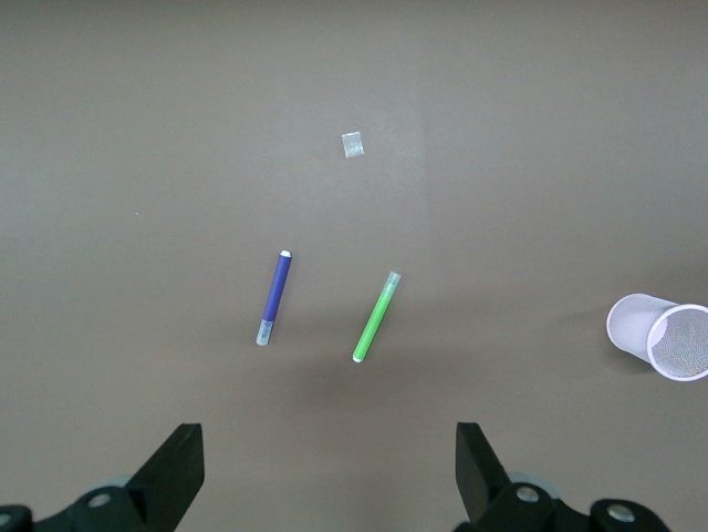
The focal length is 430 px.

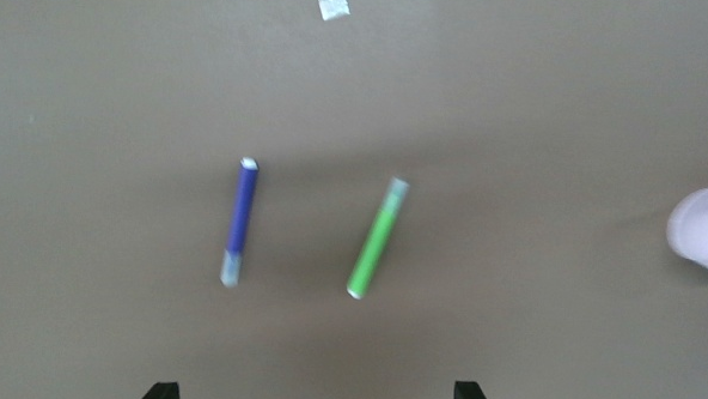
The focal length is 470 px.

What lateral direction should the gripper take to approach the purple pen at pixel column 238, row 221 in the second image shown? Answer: left
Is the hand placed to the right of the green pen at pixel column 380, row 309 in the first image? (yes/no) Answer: no
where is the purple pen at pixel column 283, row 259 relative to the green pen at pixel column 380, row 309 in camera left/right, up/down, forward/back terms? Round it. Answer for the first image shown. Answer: left by 13 cm, up by 7 cm, back by 0 cm
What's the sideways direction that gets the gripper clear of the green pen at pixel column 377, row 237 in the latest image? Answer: left
